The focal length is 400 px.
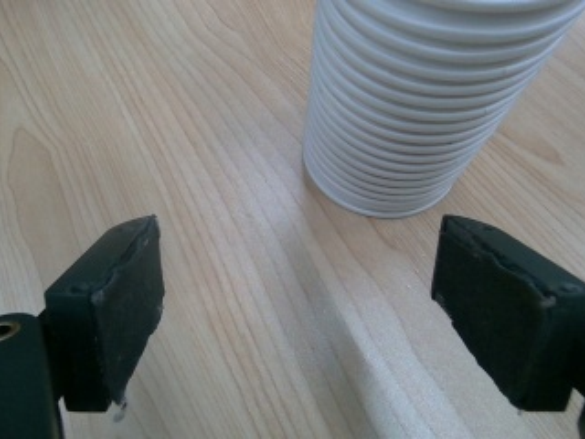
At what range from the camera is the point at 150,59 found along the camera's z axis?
0.219 m

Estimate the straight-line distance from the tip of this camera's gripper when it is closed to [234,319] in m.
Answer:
0.060

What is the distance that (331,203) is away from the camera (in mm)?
181

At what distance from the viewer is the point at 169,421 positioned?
0.139m

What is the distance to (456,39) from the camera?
0.097m

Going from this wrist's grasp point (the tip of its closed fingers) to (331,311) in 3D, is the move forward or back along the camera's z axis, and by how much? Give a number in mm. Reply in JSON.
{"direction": "forward", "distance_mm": 46}

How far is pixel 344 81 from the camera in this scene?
4.83 inches

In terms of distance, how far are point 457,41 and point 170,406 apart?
14.6 cm

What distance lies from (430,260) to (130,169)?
0.466 ft

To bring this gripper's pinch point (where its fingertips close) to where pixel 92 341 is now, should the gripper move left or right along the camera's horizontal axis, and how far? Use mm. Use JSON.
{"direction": "left", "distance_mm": 35}

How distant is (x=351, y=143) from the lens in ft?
0.466

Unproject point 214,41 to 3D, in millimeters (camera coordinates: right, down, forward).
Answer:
(-45, -103, 226)

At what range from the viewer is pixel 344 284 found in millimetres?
164

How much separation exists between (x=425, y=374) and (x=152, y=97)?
0.597 ft

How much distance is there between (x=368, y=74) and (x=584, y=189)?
13.6 centimetres

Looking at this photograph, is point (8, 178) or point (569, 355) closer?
point (569, 355)

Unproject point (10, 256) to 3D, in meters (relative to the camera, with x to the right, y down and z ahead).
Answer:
(-0.123, 0.016, 0.164)

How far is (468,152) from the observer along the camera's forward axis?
14.7cm

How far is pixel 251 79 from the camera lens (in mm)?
213

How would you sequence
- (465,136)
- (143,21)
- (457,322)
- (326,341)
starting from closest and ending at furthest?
(457,322), (465,136), (326,341), (143,21)

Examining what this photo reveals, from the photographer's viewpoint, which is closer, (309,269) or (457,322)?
(457,322)

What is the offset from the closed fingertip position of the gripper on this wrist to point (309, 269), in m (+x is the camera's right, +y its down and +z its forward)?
(0.006, 0.014, 0.054)

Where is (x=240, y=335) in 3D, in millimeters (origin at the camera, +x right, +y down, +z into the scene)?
(-20, 45, 153)

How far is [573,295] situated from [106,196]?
6.86 inches

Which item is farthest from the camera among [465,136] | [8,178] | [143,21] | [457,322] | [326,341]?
[143,21]

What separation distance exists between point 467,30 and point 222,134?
0.416ft

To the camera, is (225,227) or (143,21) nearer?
(225,227)
